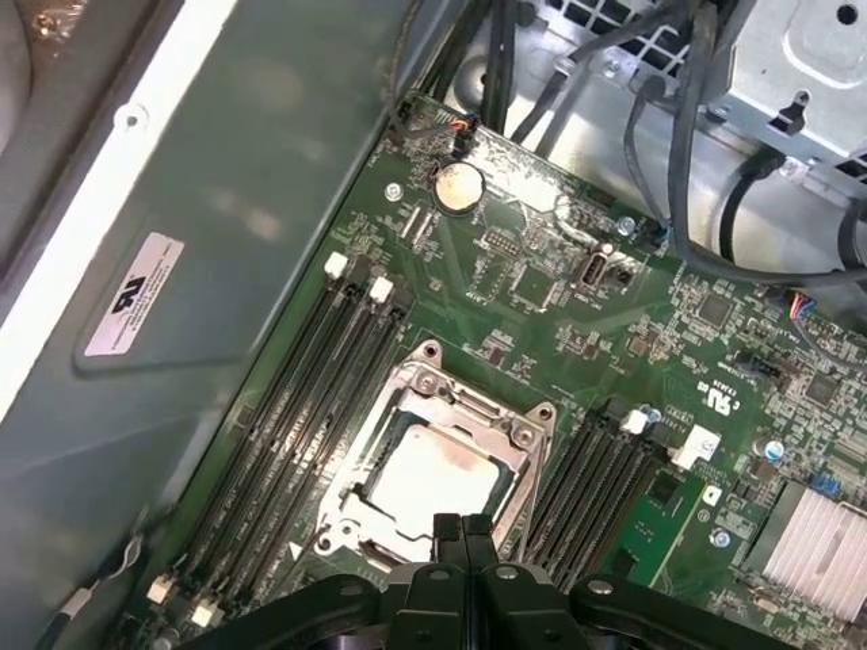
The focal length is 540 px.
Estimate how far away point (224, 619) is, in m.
0.214
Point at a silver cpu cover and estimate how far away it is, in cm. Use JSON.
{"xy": [438, 447], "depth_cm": 22.1}
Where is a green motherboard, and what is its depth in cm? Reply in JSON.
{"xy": [691, 420], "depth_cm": 23.1}
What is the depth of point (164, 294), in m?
0.130
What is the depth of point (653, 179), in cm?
24.5
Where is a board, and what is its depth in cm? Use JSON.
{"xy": [654, 337], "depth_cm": 23.0}
